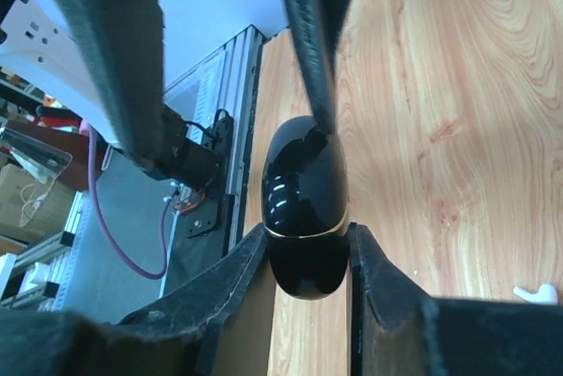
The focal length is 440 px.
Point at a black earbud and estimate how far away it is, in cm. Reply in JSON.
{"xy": [305, 189], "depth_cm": 10.8}
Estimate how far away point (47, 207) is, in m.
3.191
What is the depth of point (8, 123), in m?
0.898
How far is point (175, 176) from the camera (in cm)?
61.7
